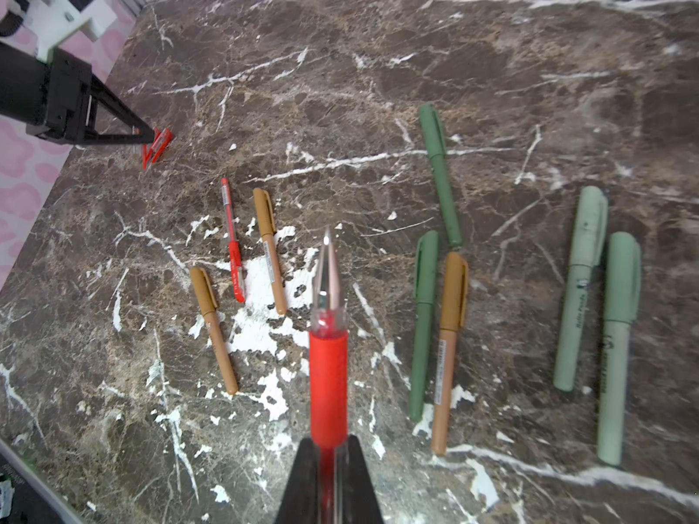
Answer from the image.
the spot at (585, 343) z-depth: 21 cm
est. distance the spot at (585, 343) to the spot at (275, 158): 32 cm
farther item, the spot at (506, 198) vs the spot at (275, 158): the spot at (275, 158)
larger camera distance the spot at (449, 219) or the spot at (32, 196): the spot at (32, 196)
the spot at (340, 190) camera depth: 30 cm
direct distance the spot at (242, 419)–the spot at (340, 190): 23 cm
